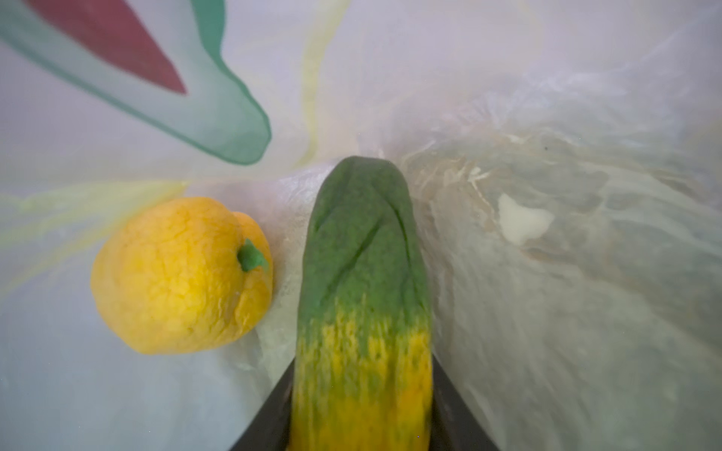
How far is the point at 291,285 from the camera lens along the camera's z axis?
139 mm

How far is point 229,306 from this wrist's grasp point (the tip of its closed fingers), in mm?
56

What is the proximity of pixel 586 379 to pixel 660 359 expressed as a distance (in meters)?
0.021

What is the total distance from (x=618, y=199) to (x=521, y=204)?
32 mm

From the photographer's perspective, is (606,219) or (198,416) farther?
(198,416)

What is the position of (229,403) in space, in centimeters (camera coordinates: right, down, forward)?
(-6.9, 8.9, 13.1)

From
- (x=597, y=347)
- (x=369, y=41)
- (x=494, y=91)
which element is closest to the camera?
(x=597, y=347)

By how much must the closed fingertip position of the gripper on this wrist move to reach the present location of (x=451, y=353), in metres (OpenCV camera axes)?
(0.036, 0.000, 0.007)

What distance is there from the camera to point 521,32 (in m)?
0.132

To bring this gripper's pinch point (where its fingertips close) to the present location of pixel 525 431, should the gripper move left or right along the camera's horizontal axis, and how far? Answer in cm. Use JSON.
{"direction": "right", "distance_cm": 5.6}

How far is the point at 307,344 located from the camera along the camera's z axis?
6.6 cm

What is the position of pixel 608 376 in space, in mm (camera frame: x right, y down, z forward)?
(80, 48, 83)

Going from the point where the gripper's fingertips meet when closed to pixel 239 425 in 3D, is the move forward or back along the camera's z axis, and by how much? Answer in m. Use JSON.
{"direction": "forward", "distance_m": 0.031}

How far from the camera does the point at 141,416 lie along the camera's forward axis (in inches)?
5.92

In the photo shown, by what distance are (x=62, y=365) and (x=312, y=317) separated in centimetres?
26.4

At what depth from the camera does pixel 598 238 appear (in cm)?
9.4

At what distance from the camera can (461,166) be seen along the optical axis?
0.123 m

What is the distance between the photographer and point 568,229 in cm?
9.9

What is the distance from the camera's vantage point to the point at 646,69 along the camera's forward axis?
0.344ft

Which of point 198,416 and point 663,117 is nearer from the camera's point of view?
point 663,117

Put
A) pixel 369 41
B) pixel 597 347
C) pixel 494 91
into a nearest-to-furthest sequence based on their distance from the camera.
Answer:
pixel 597 347
pixel 494 91
pixel 369 41

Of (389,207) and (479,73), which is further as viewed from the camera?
(479,73)

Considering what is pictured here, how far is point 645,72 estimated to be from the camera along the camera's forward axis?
105 mm

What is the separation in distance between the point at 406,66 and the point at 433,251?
0.355 ft

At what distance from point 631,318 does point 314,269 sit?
10.6cm

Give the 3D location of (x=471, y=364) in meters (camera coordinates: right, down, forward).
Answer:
(0.042, 0.052, 0.098)

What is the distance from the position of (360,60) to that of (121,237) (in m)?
0.159
